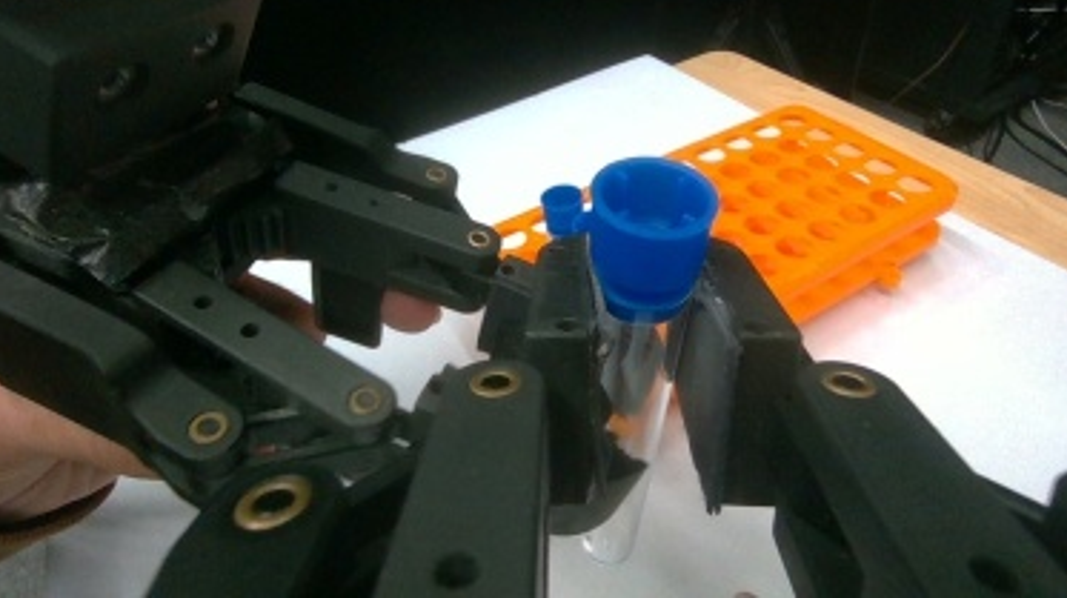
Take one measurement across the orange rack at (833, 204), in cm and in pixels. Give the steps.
True size ≈ 13.2 cm
Edge pixels: (751, 120), (900, 279)
Size in pixels = √((900 - 751)² + (279 - 120)²) = 218 px
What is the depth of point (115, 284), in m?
0.103
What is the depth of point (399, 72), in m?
1.054
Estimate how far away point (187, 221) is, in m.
0.116
